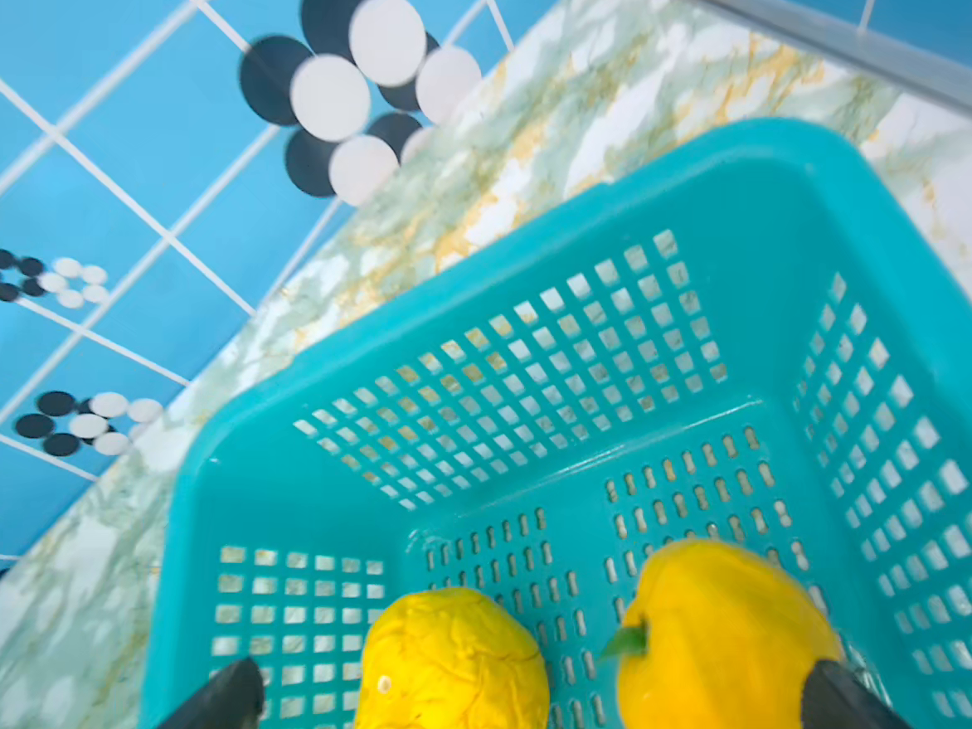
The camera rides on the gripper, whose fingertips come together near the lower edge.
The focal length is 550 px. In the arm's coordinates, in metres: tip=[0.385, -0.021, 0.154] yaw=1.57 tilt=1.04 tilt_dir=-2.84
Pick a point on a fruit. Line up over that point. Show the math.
Fruit: at (450, 718)
Going straight down, the gripper lands at: (645, 692)
Error right in the picture ≈ -0.062 m
Error up in the picture ≈ -0.007 m
Picture right, in the arm's axes = (cos(yaw), sin(yaw)) = (cos(1.57), sin(1.57)) = (0.001, 1.000)
Picture up, in the arm's axes = (-sin(yaw), cos(yaw)) = (-1.000, 0.001)
Move = error right × picture right + error up × picture up = -0.062 × (0.001, 1.000) + (-0.007) × (-1.000, 0.001) = (0.007, -0.062) m
New position = tip + move = (0.385, -0.021) + (0.007, -0.062) = (0.392, -0.083) m
Distance to move = √(0.007² + (-0.062)²) = 0.062 m
Lined up to begin with (within 0.02 m)? 0.062 ≥ 0.02, so no
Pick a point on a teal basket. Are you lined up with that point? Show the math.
Teal basket: at (716, 359)
Going straight down, the gripper lands at: (645, 692)
Error right in the picture ≈ 0.032 m
Error up in the picture ≈ 0.108 m
Picture right, in the arm's axes = (cos(yaw), sin(yaw)) = (cos(1.57), sin(1.57)) = (0.001, 1.000)
Picture up, in the arm's axes = (-sin(yaw), cos(yaw)) = (-1.000, 0.001)
Move = error right × picture right + error up × picture up = 0.032 × (0.001, 1.000) + 0.108 × (-1.000, 0.001) = (-0.108, 0.032) m
New position = tip + move = (0.385, -0.021) + (-0.108, 0.032) = (0.277, 0.011) m
Distance to move = √((-0.108)² + 0.032²) = 0.113 m
Lined up (within 0.02 m)? 0.113 ≥ 0.02, so no
